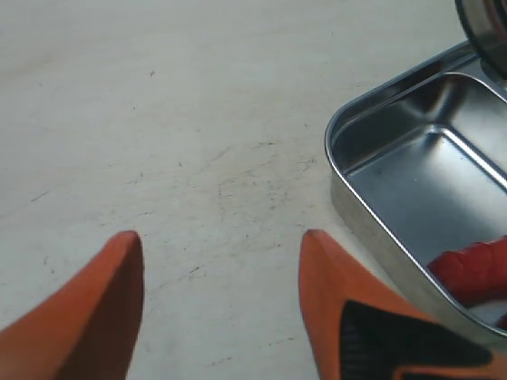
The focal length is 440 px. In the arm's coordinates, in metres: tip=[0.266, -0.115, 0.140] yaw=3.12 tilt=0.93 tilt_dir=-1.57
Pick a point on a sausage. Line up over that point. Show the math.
Sausage: at (472, 273)
Going straight down, the gripper lands at: (224, 356)
Gap right in the image ≈ 0.131 m
Gap up in the image ≈ 0.036 m
Image right, in the arm's axes = (cos(yaw), sin(yaw)) = (cos(3.12), sin(3.12)) = (-1.000, 0.022)
Image up, in the arm's axes = (-sin(yaw), cos(yaw)) = (-0.022, -1.000)
Move = gap right × image right + gap up × image up = 0.131 × (-1.000, 0.022) + 0.036 × (-0.022, -1.000) = (-0.132, -0.033) m
Goal = tip + move = (0.266, -0.115) + (-0.132, -0.033) = (0.134, -0.148) m
Distance to move = √((-0.132)² + (-0.033)²) = 0.136 m
Lined up before moving (within 0.02 m)? 0.136 ≥ 0.02, so no
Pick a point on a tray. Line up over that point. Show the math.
Tray: at (417, 148)
Going straight down, the gripper lands at: (224, 356)
Gap right in the image ≈ 0.138 m
Gap up in the image ≈ 0.135 m
Image right, in the arm's axes = (cos(yaw), sin(yaw)) = (cos(3.12), sin(3.12)) = (-1.000, 0.022)
Image up, in the arm's axes = (-sin(yaw), cos(yaw)) = (-0.022, -1.000)
Move = gap right × image right + gap up × image up = 0.138 × (-1.000, 0.022) + 0.135 × (-0.022, -1.000) = (-0.141, -0.132) m
Goal = tip + move = (0.266, -0.115) + (-0.141, -0.132) = (0.125, -0.247) m
Distance to move = √((-0.141)² + (-0.132)²) = 0.193 m
Lined up before moving (within 0.02 m)? 0.193 ≥ 0.02, so no
